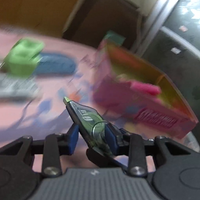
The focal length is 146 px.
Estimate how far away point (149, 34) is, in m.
0.67
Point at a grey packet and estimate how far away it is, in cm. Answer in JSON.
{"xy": [12, 86], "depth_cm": 19.5}
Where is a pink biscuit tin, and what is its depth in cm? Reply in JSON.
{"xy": [145, 113], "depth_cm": 29.4}
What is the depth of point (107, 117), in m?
0.27
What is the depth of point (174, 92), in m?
0.47
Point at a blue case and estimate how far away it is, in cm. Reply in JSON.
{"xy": [55, 65], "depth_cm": 28.4}
